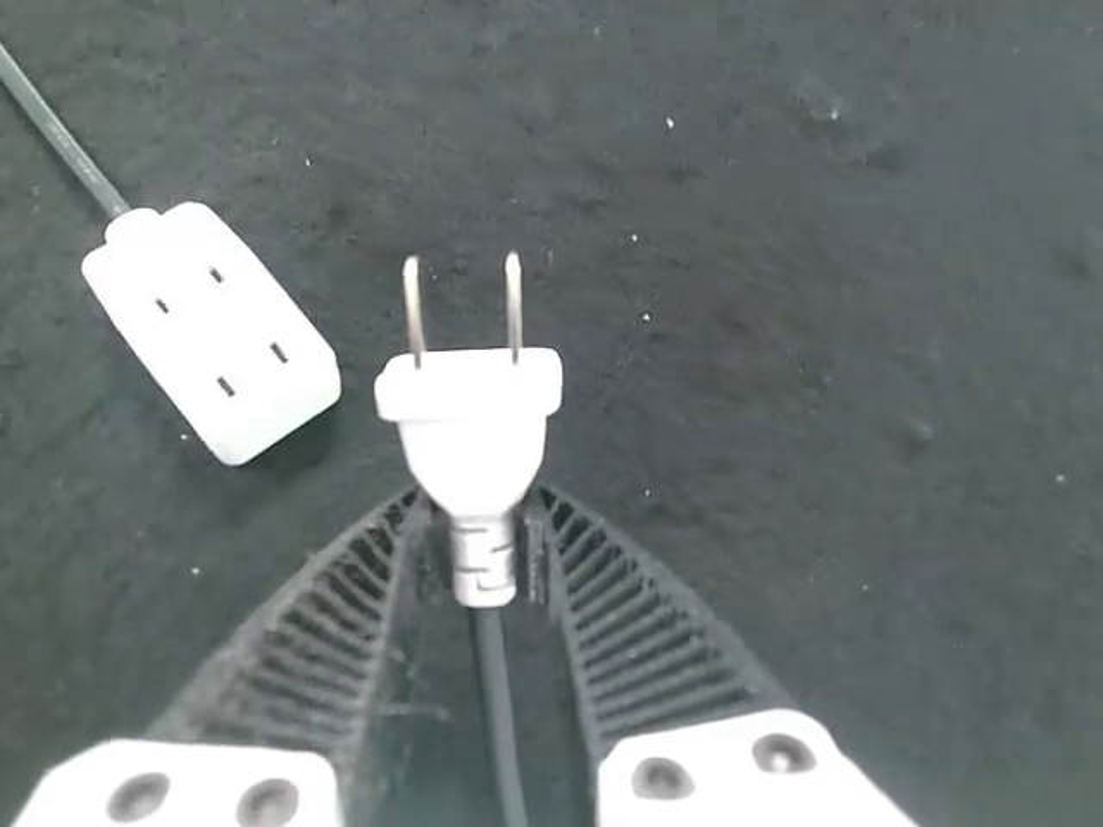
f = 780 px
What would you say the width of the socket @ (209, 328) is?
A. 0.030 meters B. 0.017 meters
A
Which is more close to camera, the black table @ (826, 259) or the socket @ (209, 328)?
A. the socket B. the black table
A
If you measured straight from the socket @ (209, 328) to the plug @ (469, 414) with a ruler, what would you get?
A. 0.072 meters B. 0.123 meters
A
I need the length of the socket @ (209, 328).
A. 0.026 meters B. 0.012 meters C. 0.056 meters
C
